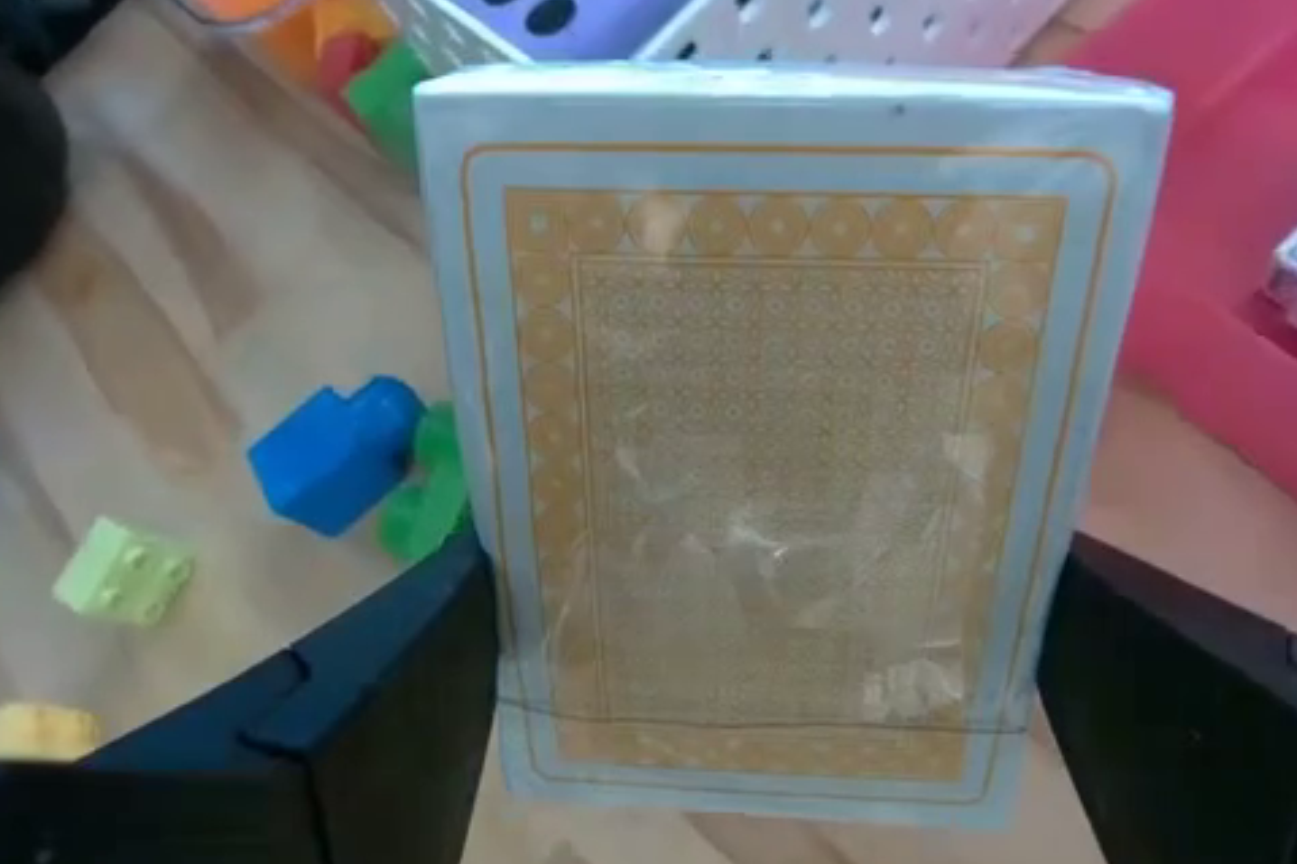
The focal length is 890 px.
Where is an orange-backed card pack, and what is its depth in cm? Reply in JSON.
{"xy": [770, 432], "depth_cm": 8.9}
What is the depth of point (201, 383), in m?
0.381
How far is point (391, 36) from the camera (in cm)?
38.1
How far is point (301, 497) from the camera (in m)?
0.304
